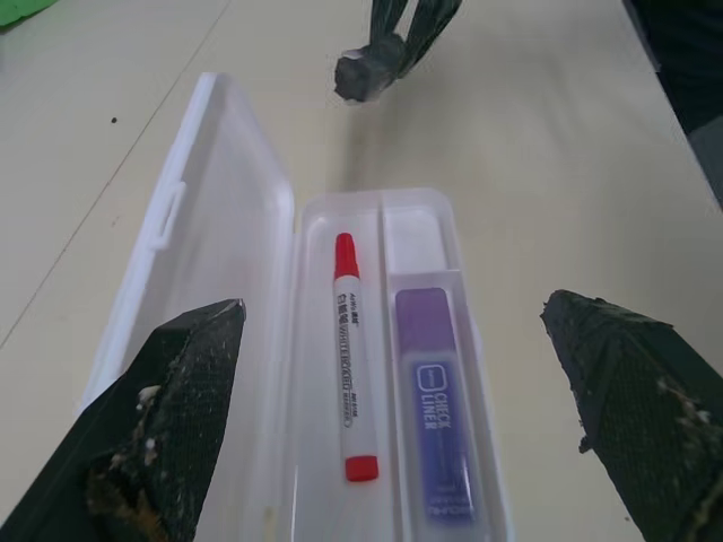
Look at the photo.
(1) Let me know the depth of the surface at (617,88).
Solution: 13.3 inches, roughly.
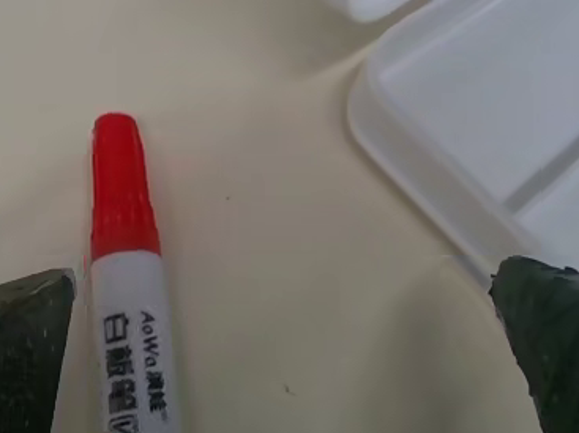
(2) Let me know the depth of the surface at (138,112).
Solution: 6.2 inches, roughly.
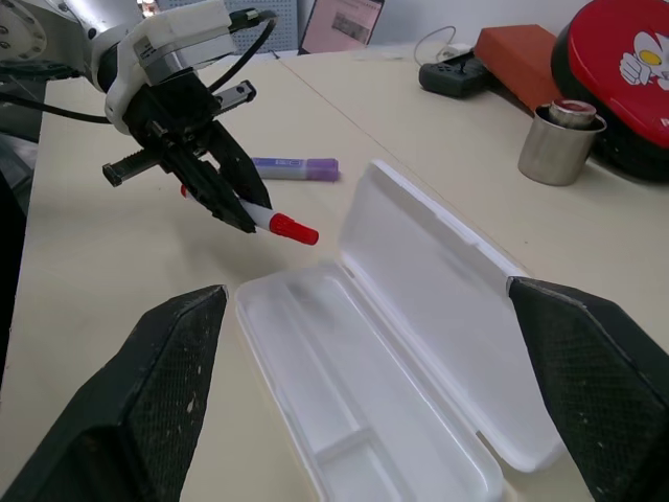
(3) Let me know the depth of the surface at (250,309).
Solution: 12.3 inches, roughly.
